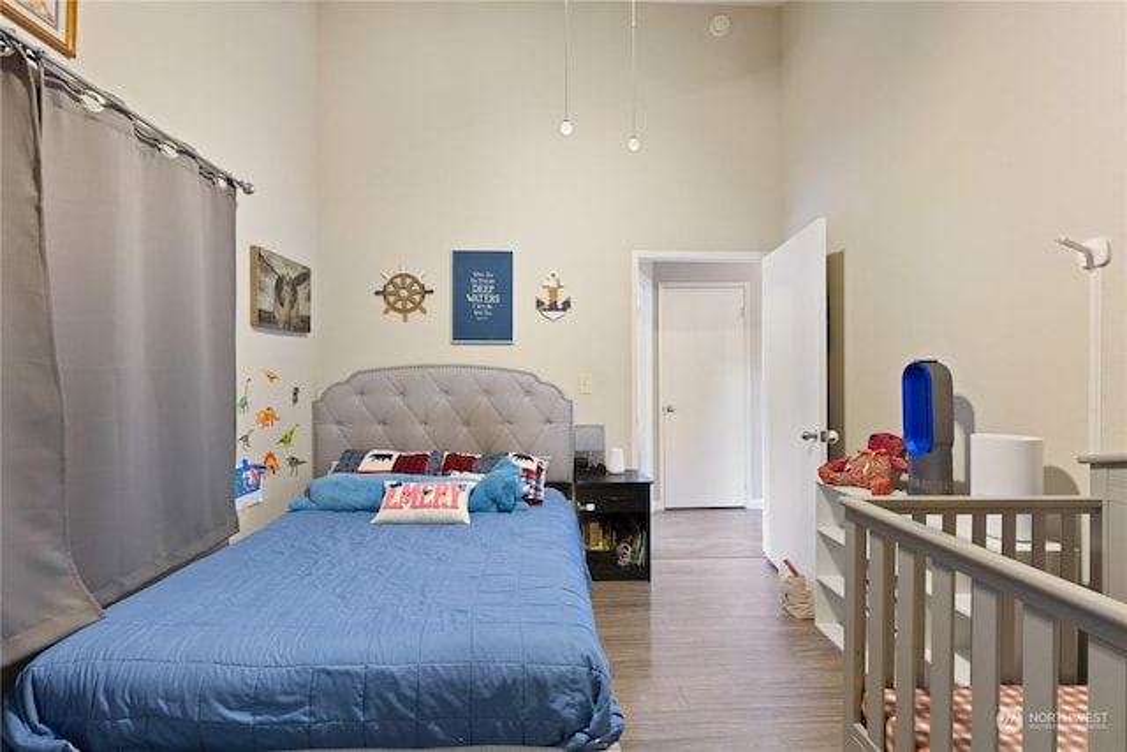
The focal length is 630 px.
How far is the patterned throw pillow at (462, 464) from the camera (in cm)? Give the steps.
Edge pixels: (440, 468), (477, 471)
Actual size: about 20.6 cm
Size in the image = sqrt((477 - 440)^2 + (471 - 468)^2) = 37 px
Depth = focal length * actual size / size in the image = 630 * 20.6 / 37 = 350.8 cm
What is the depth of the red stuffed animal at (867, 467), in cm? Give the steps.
Edge pixels: (825, 484), (901, 439)
Actual size: about 36.8 cm
Size in the image = sqrt((901 - 825)^2 + (484 - 439)^2) = 88 px
Depth = focal length * actual size / size in the image = 630 * 36.8 / 88 = 263.5 cm
